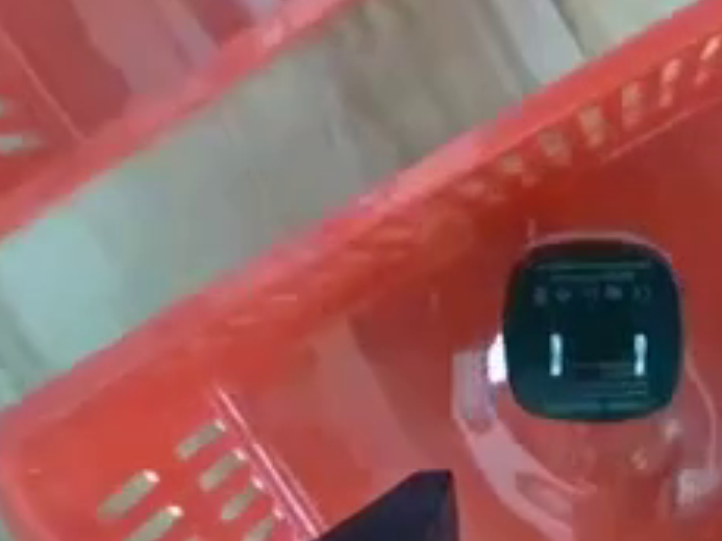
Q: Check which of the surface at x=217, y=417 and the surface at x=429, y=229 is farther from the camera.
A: surface at x=217, y=417
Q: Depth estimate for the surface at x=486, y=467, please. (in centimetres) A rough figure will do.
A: 20
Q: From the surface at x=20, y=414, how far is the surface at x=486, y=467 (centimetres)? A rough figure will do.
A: 9
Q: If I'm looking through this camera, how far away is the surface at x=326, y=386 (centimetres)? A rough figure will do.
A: 21
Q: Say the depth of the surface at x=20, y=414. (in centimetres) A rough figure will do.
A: 16
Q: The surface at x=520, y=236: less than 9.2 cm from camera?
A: No
